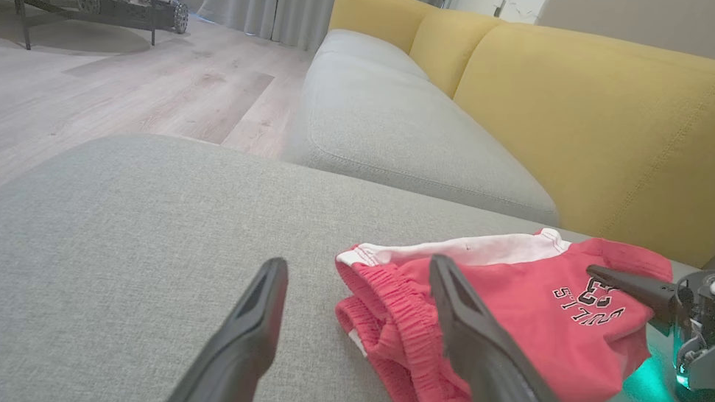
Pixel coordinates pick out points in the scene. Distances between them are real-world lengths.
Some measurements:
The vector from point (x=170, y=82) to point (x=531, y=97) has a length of 1.53 meters.
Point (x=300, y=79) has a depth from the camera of 2.51 meters.
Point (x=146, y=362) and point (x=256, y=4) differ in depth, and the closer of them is point (x=146, y=362).
